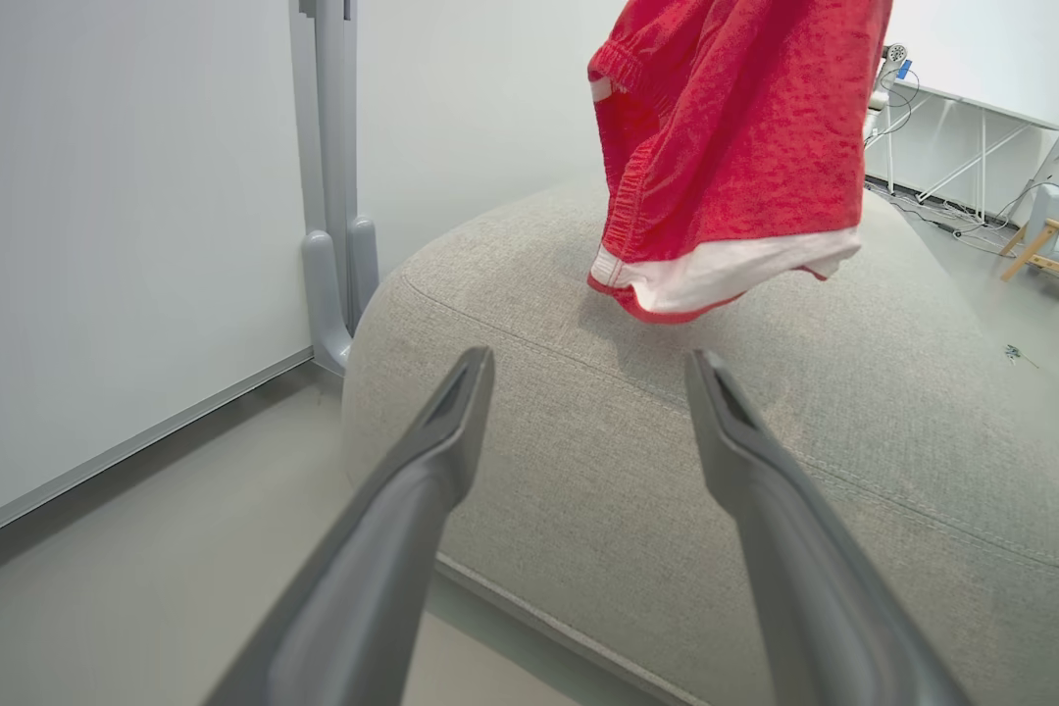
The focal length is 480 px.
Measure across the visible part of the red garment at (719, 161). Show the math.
Real size ≈ 14.3 cm
Endpoints: (604, 161), (862, 161)
Size in pixels = 862 - 604 = 258 px
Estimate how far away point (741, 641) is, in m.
0.293
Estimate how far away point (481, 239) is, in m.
0.383
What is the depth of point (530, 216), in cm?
43.1
